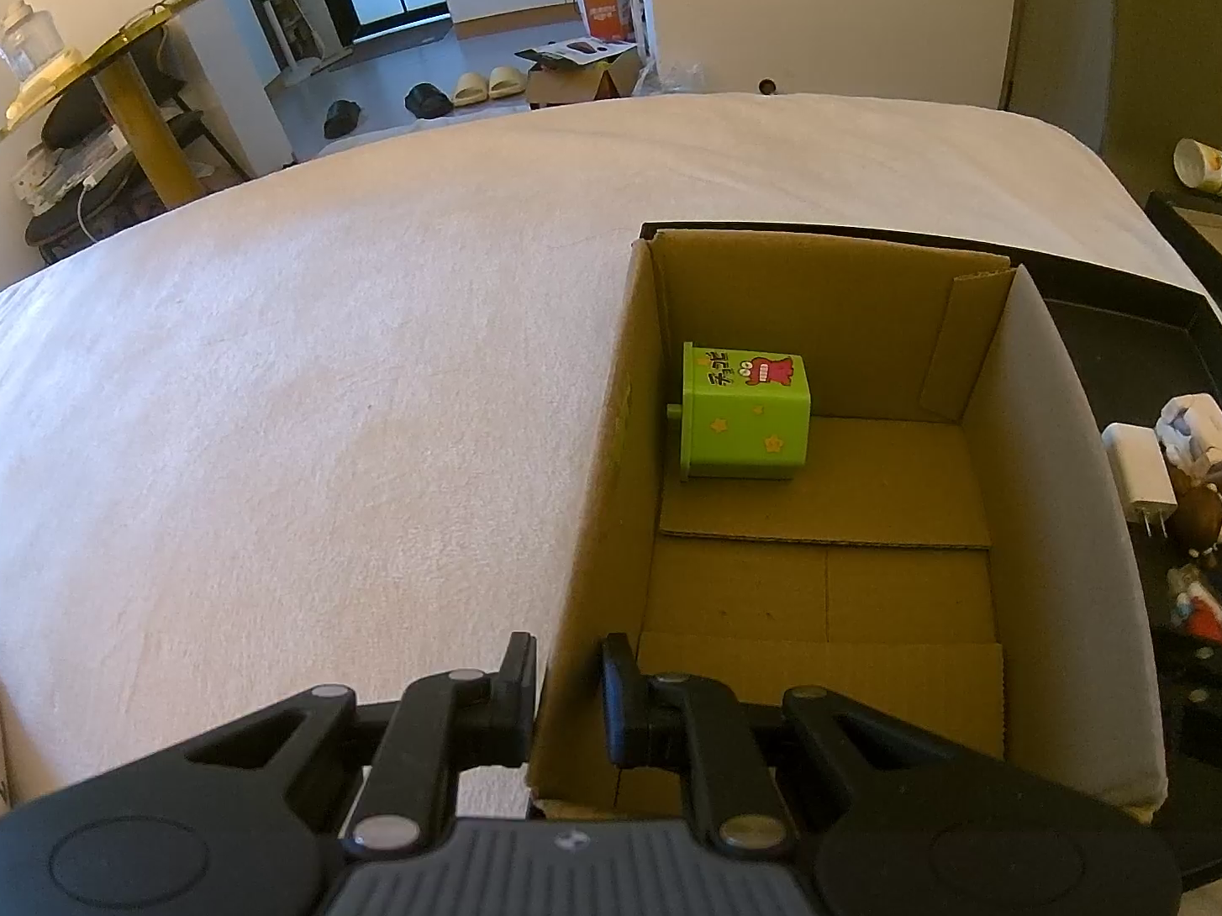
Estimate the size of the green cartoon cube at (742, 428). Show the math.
True span ~ 4.9 cm
Edge pixels: (739, 478), (749, 351)
Span in the image = sqrt((749 - 739)**2 + (478 - 351)**2) = 127 px
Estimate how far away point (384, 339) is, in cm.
35.9
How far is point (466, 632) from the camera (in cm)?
24.5
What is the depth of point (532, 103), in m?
1.269
